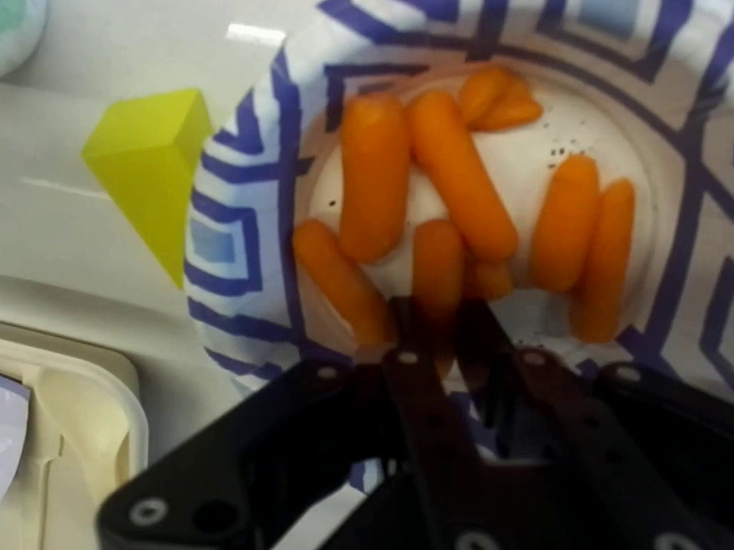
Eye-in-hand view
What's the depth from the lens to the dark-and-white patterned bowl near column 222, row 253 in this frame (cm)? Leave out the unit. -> 13.3
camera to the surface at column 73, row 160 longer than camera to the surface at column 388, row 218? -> yes
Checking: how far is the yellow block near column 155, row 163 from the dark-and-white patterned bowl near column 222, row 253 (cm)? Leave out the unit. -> 3.5
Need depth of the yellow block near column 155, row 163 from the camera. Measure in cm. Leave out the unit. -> 14.5
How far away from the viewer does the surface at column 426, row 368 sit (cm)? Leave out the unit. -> 12.3
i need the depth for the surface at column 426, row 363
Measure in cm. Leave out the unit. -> 12.6
